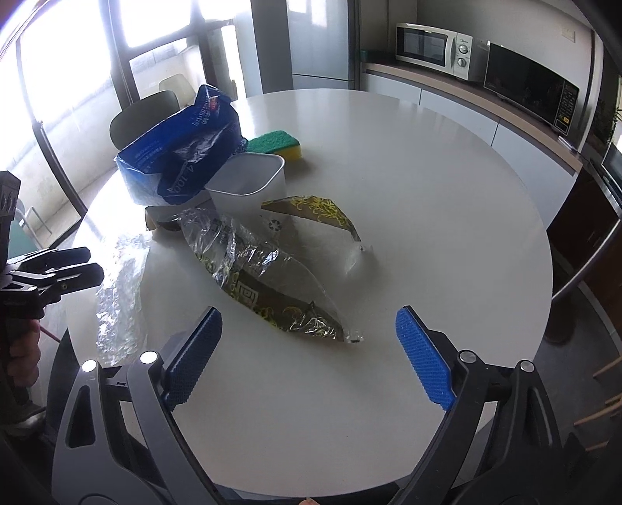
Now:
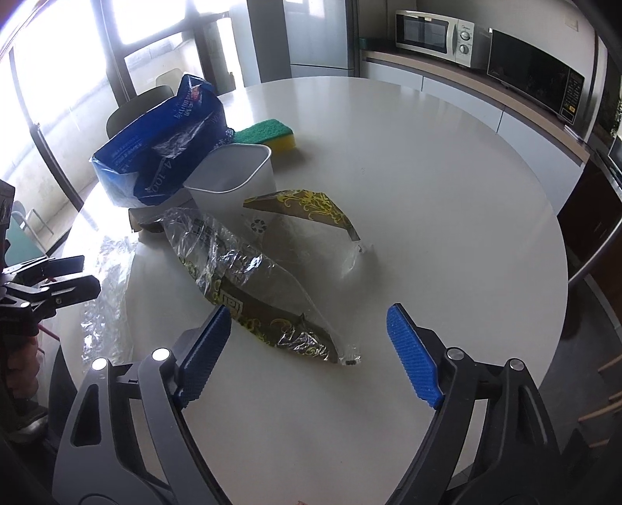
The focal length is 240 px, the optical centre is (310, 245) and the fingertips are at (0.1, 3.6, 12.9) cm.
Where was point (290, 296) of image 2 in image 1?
[303, 286]
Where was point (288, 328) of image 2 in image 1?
[298, 315]
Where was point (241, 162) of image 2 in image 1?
[257, 170]
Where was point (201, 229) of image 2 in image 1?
[220, 228]
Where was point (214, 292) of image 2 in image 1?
[231, 283]
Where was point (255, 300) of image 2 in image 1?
[270, 289]
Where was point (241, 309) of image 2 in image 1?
[257, 299]
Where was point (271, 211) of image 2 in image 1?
[285, 213]
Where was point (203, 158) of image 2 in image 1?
[223, 164]
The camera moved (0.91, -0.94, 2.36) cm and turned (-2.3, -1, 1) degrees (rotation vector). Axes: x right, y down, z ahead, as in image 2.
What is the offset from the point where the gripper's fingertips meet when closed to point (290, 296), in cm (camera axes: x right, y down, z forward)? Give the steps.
In image 1: (303, 286)
Lens distortion: small
Corrected for the turn = (303, 286) rotated by (2.3, 1, -1) degrees = (308, 276)
Parallax in y = 276 - 296 = -20 px
Pixels from centre = 276 - 245 = 31 px
Depth = (focal length · move down - pixels from centre · move ahead) / parallax = (240 · (-0.94) - 31 · 2.36) / (-20) = (-225.6 - 73.16) / (-20) = -298.76 / (-20) = 14.9 cm
Right of the camera = (x - centre x) · depth / focal length = (290 - 310) · 14.9 / 240 = -1.2 cm
Down from the camera = (y - centre y) · depth / focal length = (296 - 245) · 14.9 / 240 = 3.2 cm
Offset = (right, down, depth) - fingertips = (-1.2, 3.2, 14.9) - (0.1, 3.6, 12.9) = (-1.3, -0.4, 2.0) cm
If I closed now, would that point be between the fingertips? no
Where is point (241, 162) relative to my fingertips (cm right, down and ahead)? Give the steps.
In image 1: (257, 170)
Lens distortion: small
Corrected for the turn = (257, 170) rotated by (2.3, 1, -1) degrees = (259, 161)
Parallax in x = 259 - 241 = 18 px
Pixels from centre = 259 - 310 = -51 px
Depth = (focal length · move right - pixels from centre · move ahead) / parallax = (240 · 0.91 - (-51) · 2.36) / 18 = (218.4 - (-120.36)) / 18 = 338.76 / 18 = 18.8 cm
Right of the camera ≈ -5.8 cm
Down from the camera ≈ -7.0 cm
Offset = (right, down, depth) - fingertips = (-5.8, -7.0, 18.8) - (0.1, 3.6, 12.9) = (-5.9, -10.6, 5.9) cm
If I closed now, would that point be between the fingertips? no
